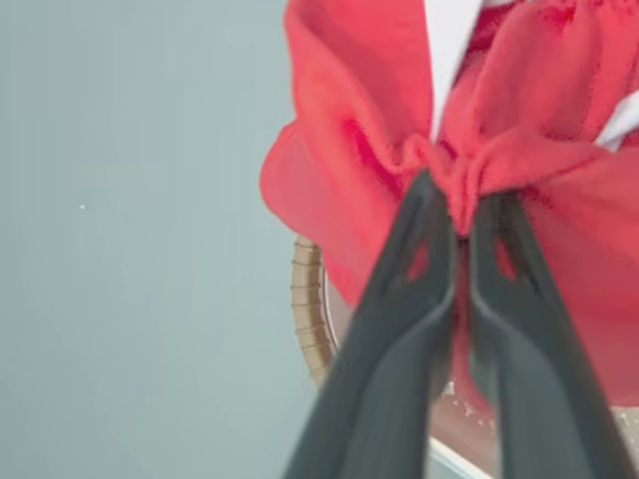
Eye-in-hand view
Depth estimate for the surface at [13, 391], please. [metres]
That's 0.565 meters.
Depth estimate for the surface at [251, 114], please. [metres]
That's 0.448 meters.
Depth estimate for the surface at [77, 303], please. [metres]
That's 0.528 meters.
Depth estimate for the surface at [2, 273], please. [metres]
That's 0.554 meters.
